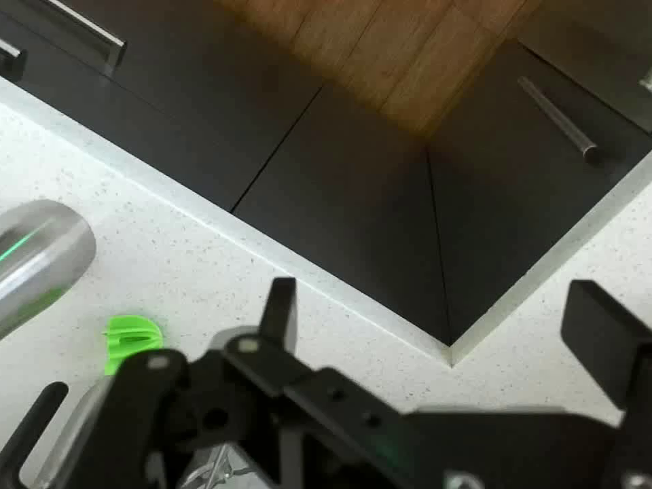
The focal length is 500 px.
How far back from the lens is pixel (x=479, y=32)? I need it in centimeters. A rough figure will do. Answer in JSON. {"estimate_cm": 115}
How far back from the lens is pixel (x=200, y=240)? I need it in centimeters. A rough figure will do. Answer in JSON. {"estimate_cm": 46}
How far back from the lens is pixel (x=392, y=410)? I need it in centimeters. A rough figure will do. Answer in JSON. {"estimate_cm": 9}
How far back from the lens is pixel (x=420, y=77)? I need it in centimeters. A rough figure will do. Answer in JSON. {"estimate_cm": 122}
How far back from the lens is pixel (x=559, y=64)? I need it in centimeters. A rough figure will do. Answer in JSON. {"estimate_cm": 72}
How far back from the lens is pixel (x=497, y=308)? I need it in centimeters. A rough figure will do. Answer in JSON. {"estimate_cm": 48}
